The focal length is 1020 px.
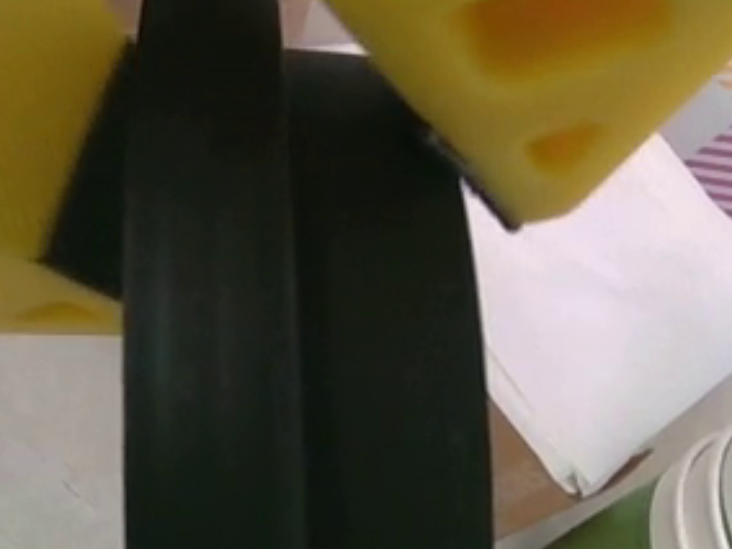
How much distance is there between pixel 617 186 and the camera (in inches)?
19.49

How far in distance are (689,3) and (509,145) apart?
16 millimetres

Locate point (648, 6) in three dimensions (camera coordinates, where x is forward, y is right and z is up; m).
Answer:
(0.054, 0.015, 0.014)

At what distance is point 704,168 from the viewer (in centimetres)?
59.6

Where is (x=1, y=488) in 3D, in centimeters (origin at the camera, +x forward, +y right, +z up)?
(33.2, -12.2, -7.2)

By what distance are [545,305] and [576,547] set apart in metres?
0.097

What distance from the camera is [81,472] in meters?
0.349

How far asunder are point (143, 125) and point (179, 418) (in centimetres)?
1.8

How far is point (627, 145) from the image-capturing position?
68 millimetres

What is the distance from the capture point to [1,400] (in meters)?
0.346

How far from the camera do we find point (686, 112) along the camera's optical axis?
58.9cm

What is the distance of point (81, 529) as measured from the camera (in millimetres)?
339

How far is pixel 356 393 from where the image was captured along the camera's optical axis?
5.8 cm

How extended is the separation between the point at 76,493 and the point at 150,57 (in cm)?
30.9

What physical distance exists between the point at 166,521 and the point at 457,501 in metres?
0.017

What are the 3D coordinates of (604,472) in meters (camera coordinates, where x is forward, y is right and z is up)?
(0.394, 0.089, -0.075)

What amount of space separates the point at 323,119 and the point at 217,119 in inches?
0.50

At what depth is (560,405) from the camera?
0.400m
